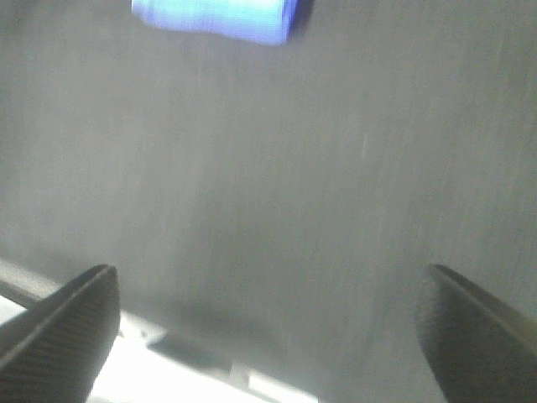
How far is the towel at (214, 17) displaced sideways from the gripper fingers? left by 1.9 inches
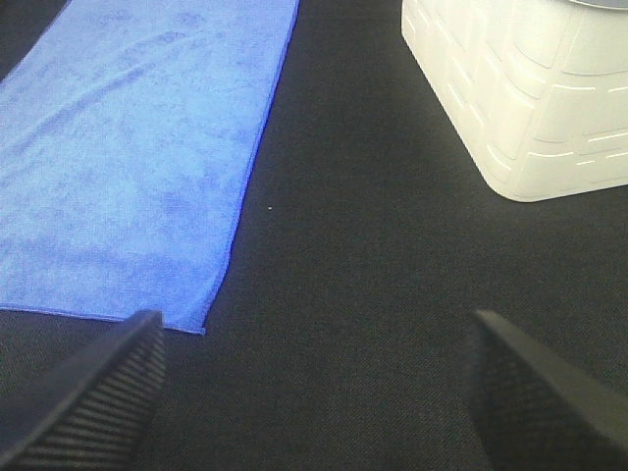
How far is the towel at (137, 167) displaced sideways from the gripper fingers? left by 6.7 inches
